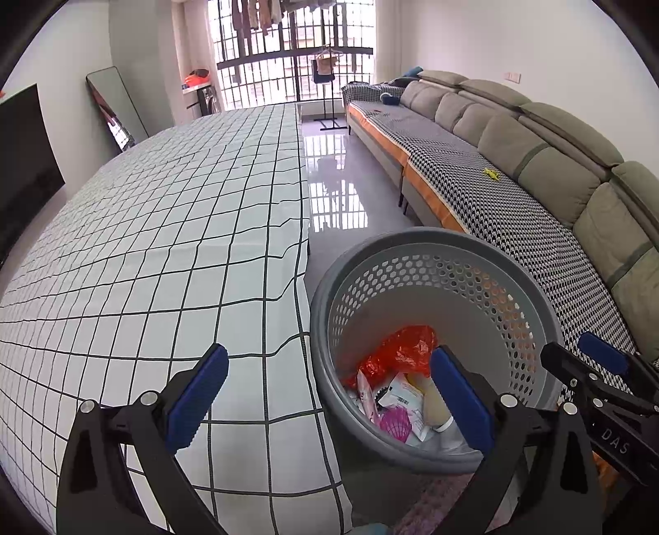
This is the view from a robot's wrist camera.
Q: From where this photo was taken, how far away is the spot at pixel (190,228)? Answer in a sentence.
A: The estimated depth of the spot at pixel (190,228) from the camera is 26.8 cm.
Q: Compute the depth of the spot at pixel (287,289) in camera coordinates. Answer in a sentence.
A: The camera sees the spot at pixel (287,289) at a depth of 18.5 cm.
Q: distance camera the spot at pixel (201,77)
Answer in a sentence.
A: The depth of the spot at pixel (201,77) is 217.5 cm.
Q: camera distance: the spot at pixel (526,368) less than the spot at pixel (276,72)?
A: yes
Q: The spot at pixel (255,403) further away than the spot at pixel (354,180)?
A: no
